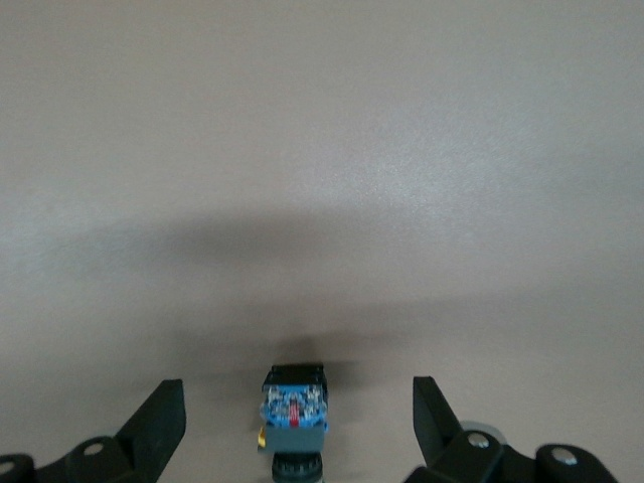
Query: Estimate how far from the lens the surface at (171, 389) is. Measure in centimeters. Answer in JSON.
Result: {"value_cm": 13.8}
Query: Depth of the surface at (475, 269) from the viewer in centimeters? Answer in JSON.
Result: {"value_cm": 22.3}
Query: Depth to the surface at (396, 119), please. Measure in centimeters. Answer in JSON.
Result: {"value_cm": 21.7}
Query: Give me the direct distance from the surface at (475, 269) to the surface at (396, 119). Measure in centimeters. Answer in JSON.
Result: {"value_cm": 9.6}
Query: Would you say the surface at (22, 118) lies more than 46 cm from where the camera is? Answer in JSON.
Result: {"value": false}
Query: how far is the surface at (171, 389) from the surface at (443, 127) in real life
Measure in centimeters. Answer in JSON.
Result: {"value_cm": 18.6}
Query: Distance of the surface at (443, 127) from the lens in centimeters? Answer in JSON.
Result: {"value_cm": 21.7}
